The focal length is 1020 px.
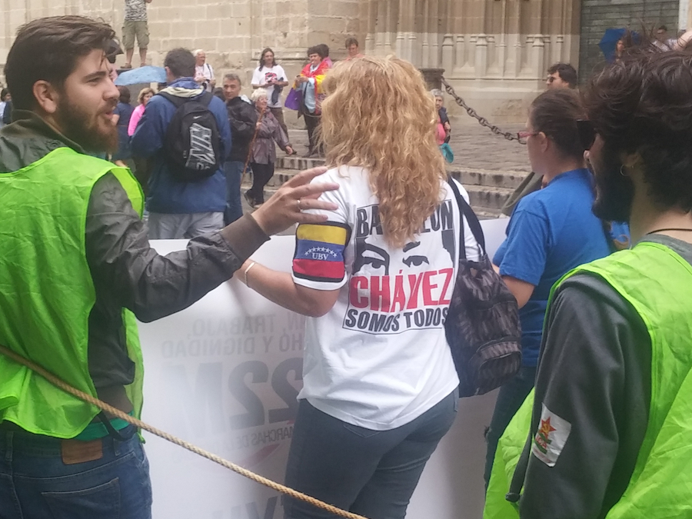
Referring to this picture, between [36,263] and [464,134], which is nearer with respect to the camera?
[36,263]

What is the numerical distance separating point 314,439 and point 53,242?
0.94 meters

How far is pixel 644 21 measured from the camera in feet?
7.33

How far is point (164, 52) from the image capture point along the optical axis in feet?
73.8

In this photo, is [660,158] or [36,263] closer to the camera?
[660,158]

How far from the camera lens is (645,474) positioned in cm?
160

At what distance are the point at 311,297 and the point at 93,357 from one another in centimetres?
64

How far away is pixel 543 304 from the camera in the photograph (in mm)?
3379

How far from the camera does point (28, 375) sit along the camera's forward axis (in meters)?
2.19

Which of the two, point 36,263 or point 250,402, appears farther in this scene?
point 250,402

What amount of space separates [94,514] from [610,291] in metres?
1.25

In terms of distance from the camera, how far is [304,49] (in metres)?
19.5

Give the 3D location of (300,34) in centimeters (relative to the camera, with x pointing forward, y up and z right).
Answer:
(1956, 431, -88)

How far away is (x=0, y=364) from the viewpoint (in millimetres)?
2205

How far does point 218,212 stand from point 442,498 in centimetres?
420

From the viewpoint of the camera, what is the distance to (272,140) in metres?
12.6

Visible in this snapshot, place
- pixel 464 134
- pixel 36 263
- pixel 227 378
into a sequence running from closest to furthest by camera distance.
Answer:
pixel 36 263
pixel 227 378
pixel 464 134

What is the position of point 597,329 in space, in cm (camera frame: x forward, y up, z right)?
(160, -11, 39)

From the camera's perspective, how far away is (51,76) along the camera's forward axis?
2.21m

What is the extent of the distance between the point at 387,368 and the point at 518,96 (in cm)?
1802

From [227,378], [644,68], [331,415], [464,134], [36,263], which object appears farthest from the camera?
[464,134]

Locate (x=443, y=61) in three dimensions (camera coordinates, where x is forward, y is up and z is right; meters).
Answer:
(20.58, 3.96, 1.94)

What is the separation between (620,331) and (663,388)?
11 centimetres
